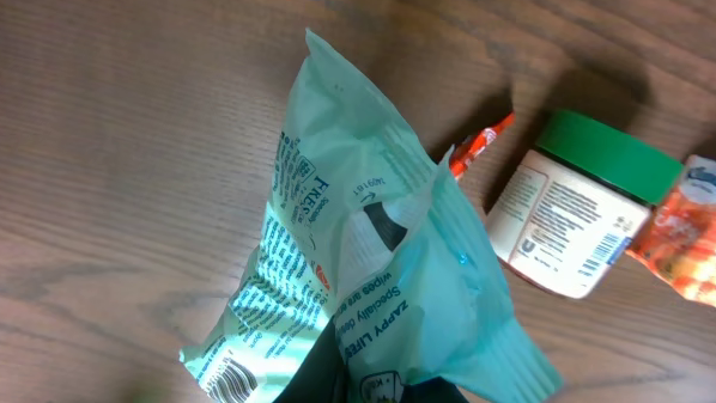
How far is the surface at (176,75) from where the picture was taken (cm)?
It's roughly 21.9 cm from the lens.
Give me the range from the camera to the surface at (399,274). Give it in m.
About 0.075 m from the camera.
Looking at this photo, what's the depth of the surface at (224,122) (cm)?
About 22.9 cm from the camera.
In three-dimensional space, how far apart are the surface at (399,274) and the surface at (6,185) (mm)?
Just about 284 mm.
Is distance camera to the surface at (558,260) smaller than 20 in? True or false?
True.
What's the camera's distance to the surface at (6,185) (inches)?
Approximately 9.6 in.
